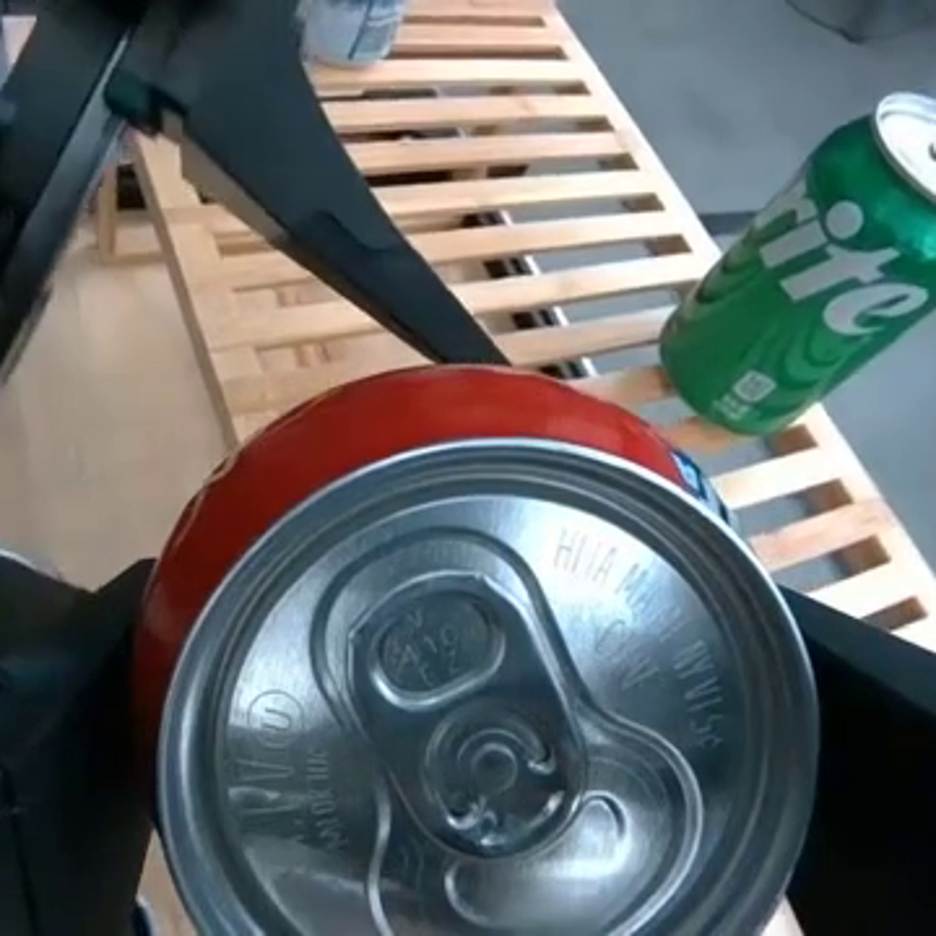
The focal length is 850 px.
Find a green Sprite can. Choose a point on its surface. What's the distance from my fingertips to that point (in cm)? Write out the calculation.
Where the fingertips would meet: at (470, 606), depth: about 10.9 cm
Green Sprite can: at (867, 245), depth: about 25.8 cm
Ahead = object depth - fingertip depth = 25.8 - 10.9 = 14.9 cm
Right of the fingertips: about 13.7 cm
Down from the fingertips: about -8.5 cm
Straight-line distance = sqrt(ahead^2 + right^2 + down^2) = sqrt(14.9^2 + 13.7^2 + (-8.5)^2) = 22.0 cm
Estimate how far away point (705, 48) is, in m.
2.496
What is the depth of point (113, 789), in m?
0.079
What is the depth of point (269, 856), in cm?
6.9
